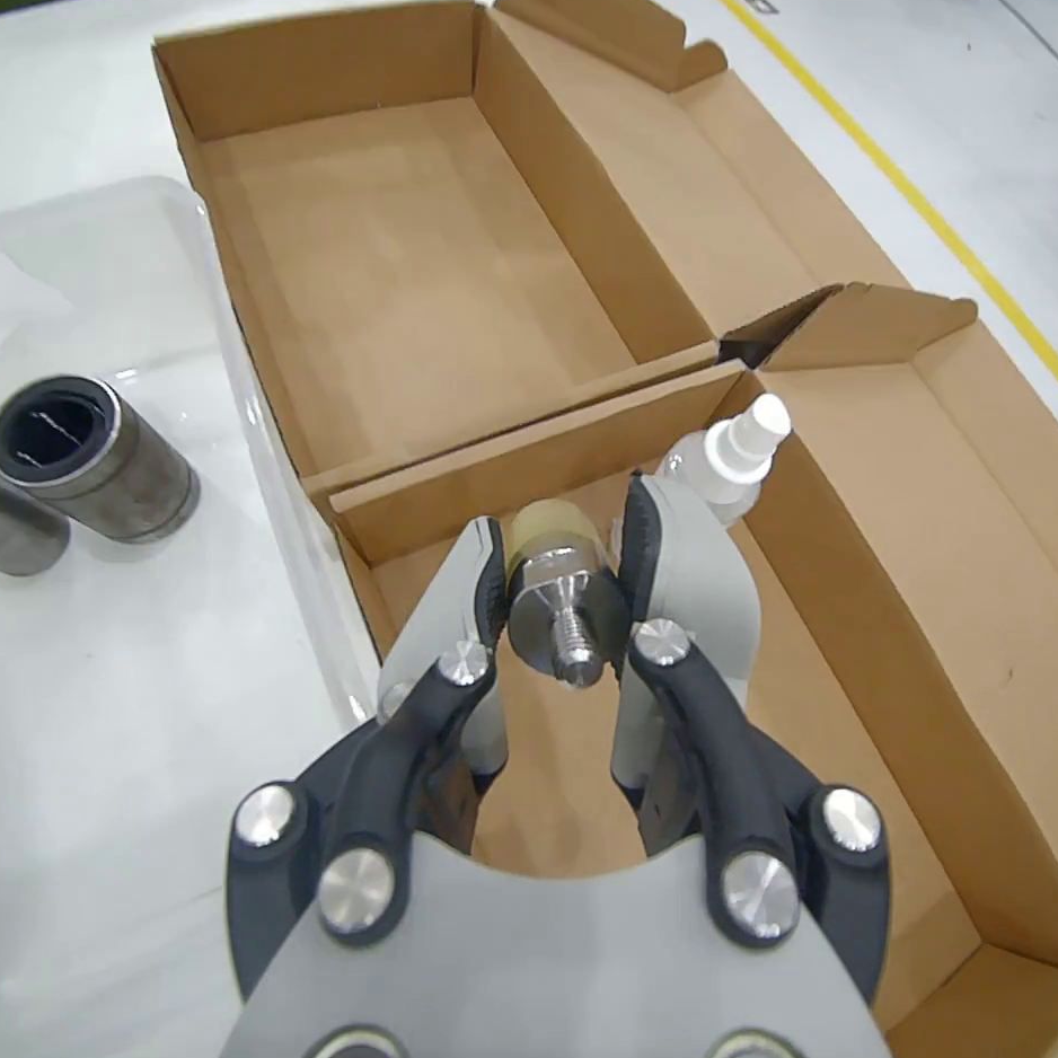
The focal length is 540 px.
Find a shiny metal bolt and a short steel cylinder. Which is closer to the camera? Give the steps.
Shiny metal bolt: at (358, 883), depth ~ 5.6 cm
Short steel cylinder: at (122, 494), depth ~ 22.4 cm
Compare the depths: 5.6 < 22.4
Closer to the camera: shiny metal bolt
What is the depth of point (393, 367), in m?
0.316
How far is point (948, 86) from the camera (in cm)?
203.4
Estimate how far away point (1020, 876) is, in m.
0.227
